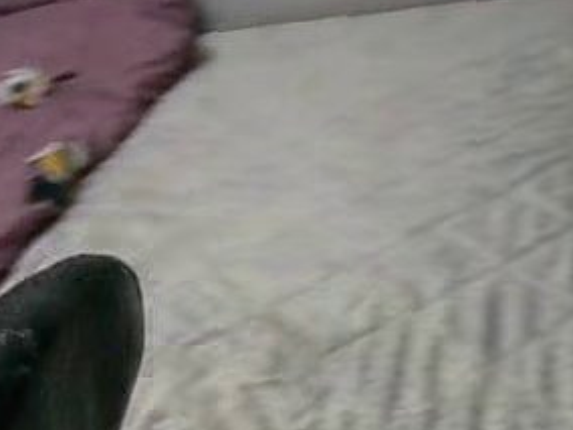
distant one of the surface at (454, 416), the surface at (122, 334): The surface at (454, 416).
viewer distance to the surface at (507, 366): 23 in.
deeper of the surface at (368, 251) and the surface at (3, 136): The surface at (3, 136).
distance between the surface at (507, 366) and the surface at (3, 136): 32 in.
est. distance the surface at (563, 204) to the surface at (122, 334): 28 in.
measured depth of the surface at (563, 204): 29 in.
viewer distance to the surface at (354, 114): 40 in.
